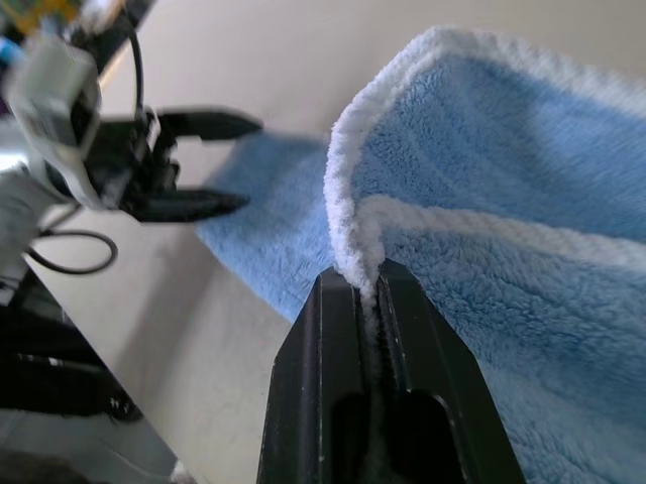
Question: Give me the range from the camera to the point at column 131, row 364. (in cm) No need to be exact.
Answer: 32 centimetres

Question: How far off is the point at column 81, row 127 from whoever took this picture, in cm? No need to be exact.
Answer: 21 centimetres

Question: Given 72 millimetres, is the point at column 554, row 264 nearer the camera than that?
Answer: Nope

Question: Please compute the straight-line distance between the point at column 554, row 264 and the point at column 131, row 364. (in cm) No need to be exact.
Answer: 32 centimetres

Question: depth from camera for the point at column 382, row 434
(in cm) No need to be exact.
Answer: 6 centimetres

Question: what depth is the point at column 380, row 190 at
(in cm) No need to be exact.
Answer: 11 centimetres

